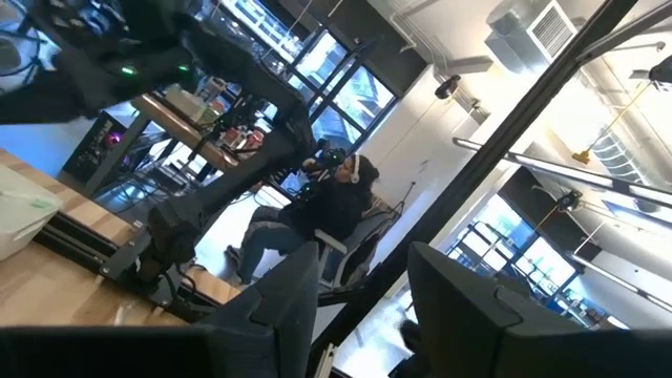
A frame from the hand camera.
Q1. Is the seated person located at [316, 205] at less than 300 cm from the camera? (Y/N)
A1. Y

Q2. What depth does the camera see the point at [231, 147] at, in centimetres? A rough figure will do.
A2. around 196 cm

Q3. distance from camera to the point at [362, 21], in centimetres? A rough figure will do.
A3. around 431 cm

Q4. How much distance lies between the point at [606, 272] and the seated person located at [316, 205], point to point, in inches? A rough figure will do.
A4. around 175 in

